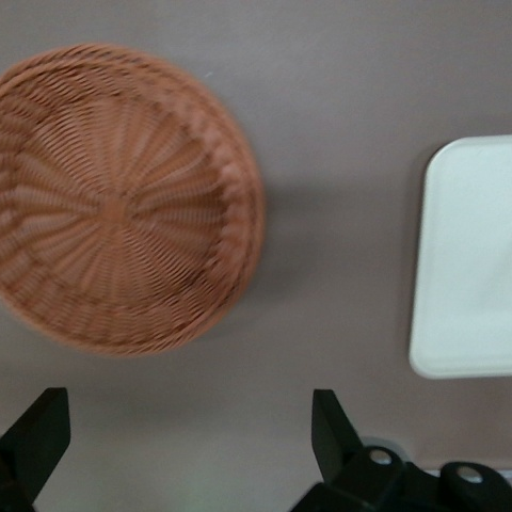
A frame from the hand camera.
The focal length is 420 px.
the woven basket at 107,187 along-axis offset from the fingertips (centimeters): 27.3
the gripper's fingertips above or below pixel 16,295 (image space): below
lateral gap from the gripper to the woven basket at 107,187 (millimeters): left 105
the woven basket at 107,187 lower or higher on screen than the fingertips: higher
